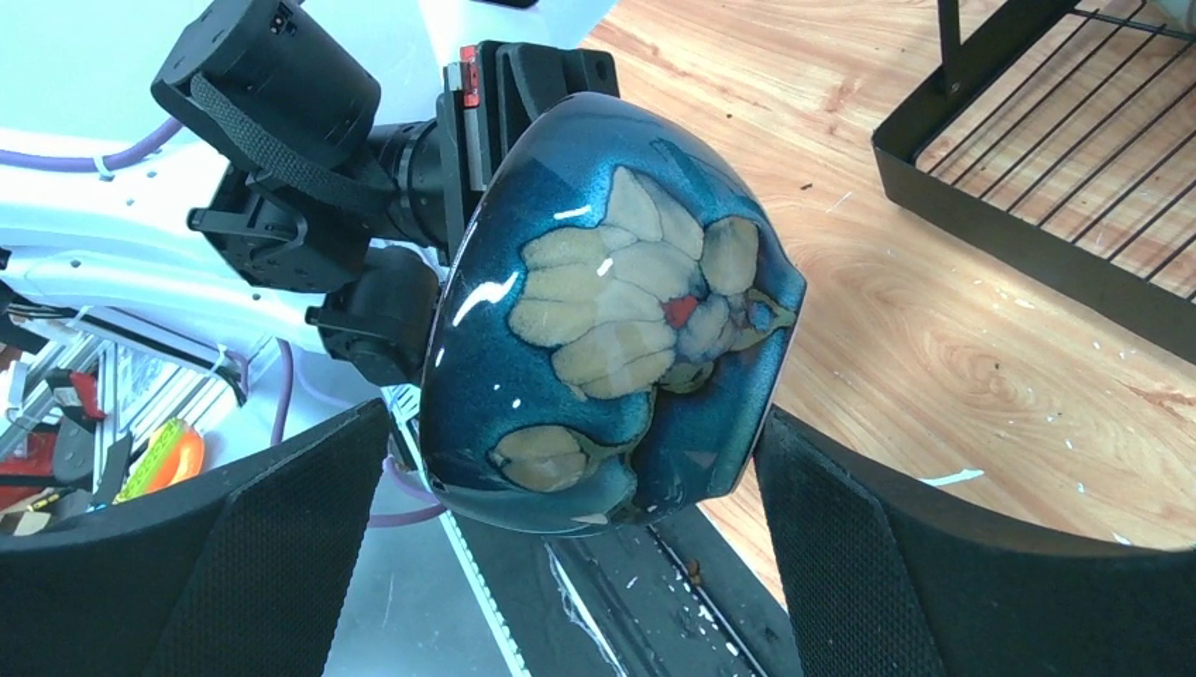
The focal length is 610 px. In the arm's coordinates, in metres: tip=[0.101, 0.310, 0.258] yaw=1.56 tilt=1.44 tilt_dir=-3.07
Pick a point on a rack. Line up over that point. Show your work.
Rack: pixel (1035, 147)
Where the gripper would land: (814, 573)
Error right in the picture: about 0.175 m
Error up in the picture: about 0.222 m
Picture right, in the arm's axes = (cos(yaw), sin(yaw)) = (cos(1.56), sin(1.56)) = (0.011, 1.000)
Picture up, in the arm's axes = (-sin(yaw), cos(yaw)) = (-1.000, 0.011)
Move = error right * picture right + error up * picture up = 0.175 * (0.011, 1.000) + 0.222 * (-1.000, 0.011) = (-0.220, 0.177) m
New position = tip + move = (0.101, 0.310) + (-0.220, 0.177) = (-0.119, 0.487) m
Distance to move = sqrt((-0.220)^2 + 0.177^2) = 0.282 m
Lined up before moving (within 0.02 m)? 0.282 >= 0.02, so no
